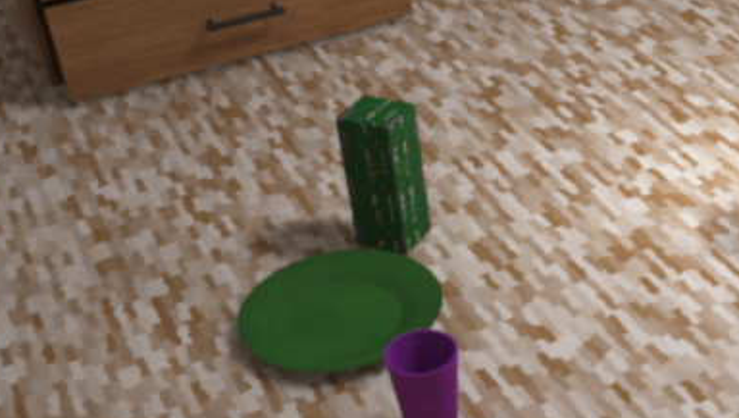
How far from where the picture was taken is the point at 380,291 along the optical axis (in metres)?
1.676

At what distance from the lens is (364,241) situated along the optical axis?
5.803ft

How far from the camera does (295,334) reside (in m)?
1.626

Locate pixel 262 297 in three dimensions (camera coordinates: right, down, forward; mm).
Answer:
(-129, 108, 1680)

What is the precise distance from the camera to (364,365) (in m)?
1.531

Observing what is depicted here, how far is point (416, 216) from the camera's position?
5.727 feet

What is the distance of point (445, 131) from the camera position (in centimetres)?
200.5

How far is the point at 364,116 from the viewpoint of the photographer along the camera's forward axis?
5.503ft

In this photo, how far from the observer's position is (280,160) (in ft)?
6.544

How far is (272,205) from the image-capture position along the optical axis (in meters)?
1.893
